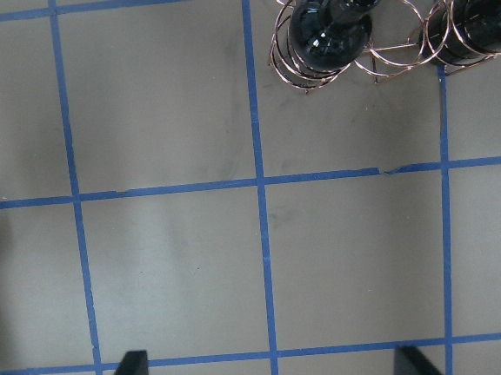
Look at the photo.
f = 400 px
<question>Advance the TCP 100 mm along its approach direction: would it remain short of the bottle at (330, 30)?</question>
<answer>yes</answer>
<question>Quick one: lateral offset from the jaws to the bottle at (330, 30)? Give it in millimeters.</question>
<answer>right by 62 mm</answer>
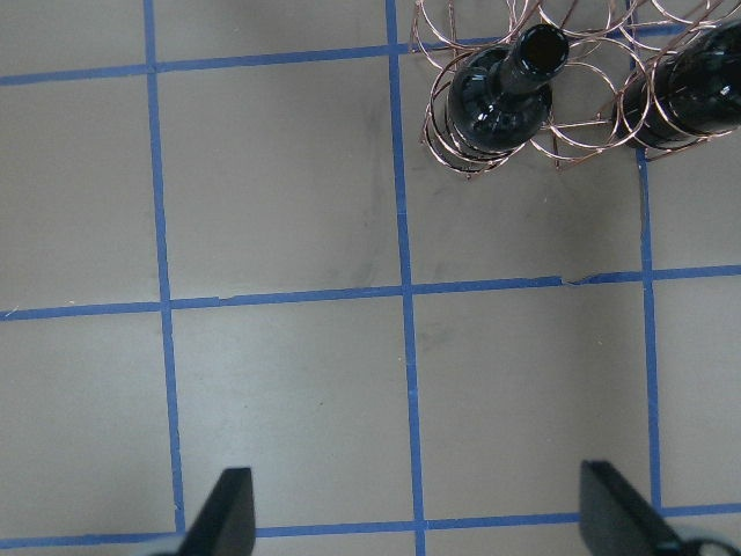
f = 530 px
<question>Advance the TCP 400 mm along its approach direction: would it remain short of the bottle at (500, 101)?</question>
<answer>no</answer>
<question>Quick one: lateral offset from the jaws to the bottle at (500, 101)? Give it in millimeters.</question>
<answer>right by 70 mm</answer>
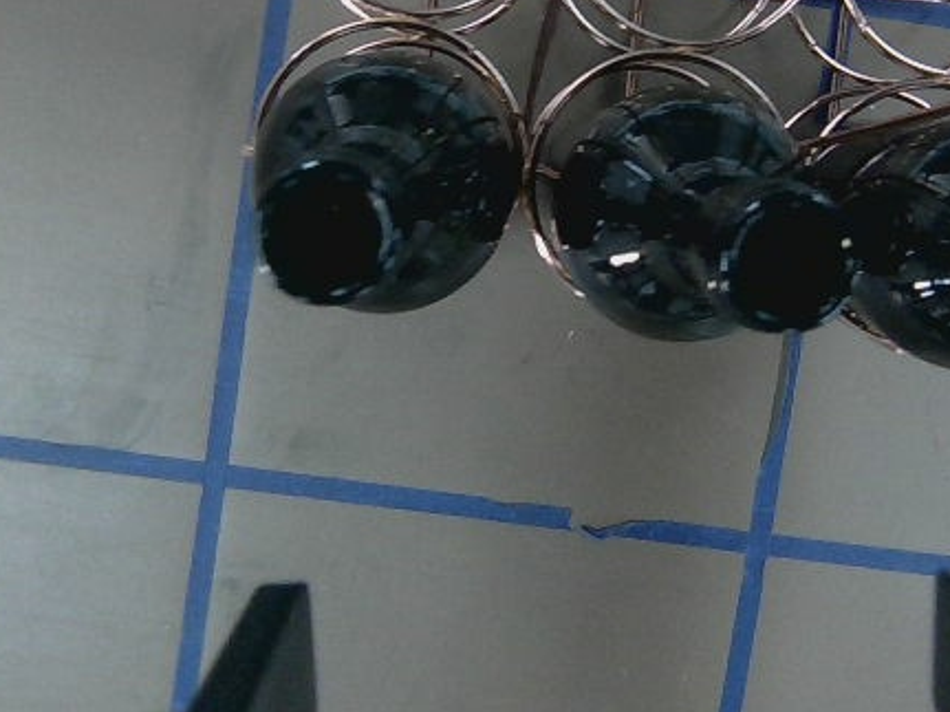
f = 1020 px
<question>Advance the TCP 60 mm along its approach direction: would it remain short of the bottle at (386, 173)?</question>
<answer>no</answer>
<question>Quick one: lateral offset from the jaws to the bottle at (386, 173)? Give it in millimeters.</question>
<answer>left by 40 mm</answer>
